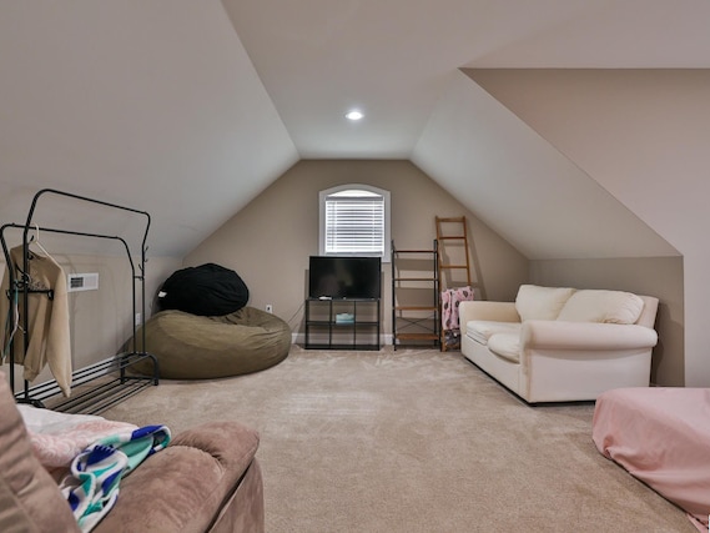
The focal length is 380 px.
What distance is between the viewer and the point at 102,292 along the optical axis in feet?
11.8

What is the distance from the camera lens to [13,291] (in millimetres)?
2153

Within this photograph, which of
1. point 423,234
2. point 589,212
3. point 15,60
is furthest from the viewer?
point 423,234

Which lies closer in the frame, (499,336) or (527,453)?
(527,453)

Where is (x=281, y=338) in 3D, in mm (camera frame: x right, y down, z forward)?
(-779, 767, 4027)

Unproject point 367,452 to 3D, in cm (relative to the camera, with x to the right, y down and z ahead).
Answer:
(7, 103, 211)

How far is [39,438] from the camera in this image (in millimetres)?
687

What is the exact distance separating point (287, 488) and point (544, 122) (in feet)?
9.59

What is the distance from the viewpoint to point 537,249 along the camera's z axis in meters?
4.58

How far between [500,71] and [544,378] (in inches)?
89.7

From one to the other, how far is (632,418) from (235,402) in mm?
2510

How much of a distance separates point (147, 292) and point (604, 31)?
15.5ft

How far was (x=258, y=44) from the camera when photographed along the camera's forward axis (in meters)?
2.51

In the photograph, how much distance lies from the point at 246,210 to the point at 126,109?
288 centimetres

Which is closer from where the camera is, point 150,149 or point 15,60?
point 15,60

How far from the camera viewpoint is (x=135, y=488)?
0.75 m

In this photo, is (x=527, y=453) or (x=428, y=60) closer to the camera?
(x=527, y=453)

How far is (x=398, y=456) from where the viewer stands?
207 cm

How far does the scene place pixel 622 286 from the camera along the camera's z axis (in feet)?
11.1

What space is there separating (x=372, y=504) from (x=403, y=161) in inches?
171

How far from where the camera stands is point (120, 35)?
6.21 feet

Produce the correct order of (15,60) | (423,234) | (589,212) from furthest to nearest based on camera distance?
1. (423,234)
2. (589,212)
3. (15,60)

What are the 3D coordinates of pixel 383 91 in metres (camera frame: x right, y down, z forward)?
(0.24, -1.46, 3.16)
